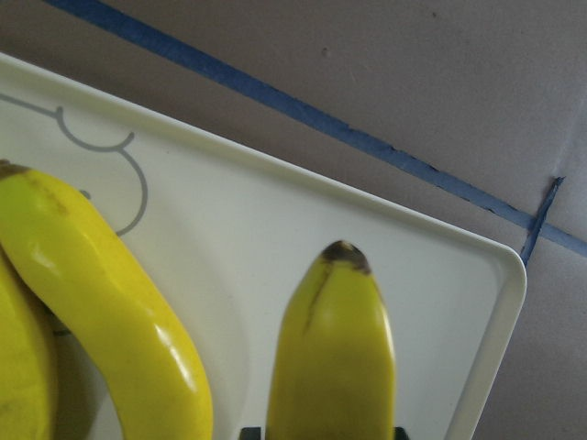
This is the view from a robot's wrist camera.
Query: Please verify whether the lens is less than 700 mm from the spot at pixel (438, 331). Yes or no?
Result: yes
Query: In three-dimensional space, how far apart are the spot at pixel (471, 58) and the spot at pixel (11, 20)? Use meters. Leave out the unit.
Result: 0.234
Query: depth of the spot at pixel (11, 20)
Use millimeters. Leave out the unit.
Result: 165
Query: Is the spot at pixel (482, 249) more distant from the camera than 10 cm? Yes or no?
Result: yes
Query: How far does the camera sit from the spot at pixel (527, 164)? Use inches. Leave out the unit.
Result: 11.3
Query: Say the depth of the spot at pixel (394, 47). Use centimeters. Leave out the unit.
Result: 23.2
